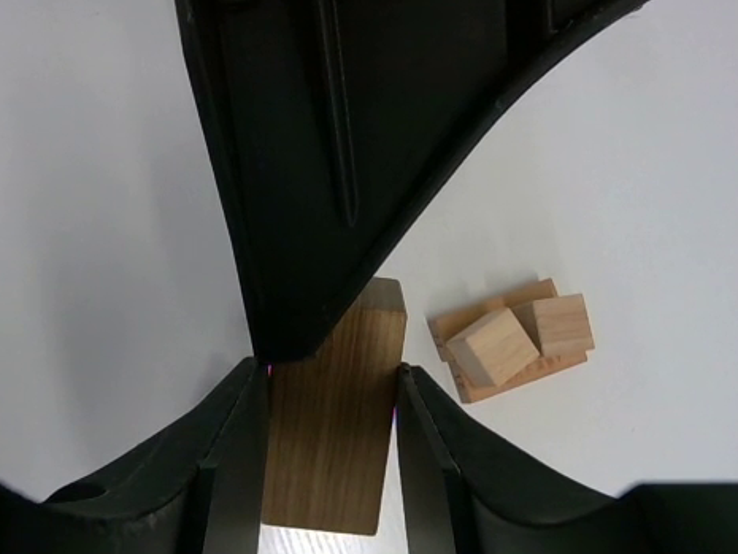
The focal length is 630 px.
Q: What's the depth of point column 364, row 450 in this frame?
A: 14.4 centimeters
Q: how far away is point column 51, row 316 from the camera in this shot
A: 30.7 centimeters
Q: Does point column 707, row 216 appear closer to the camera than point column 84, row 42 in this picture?
A: no
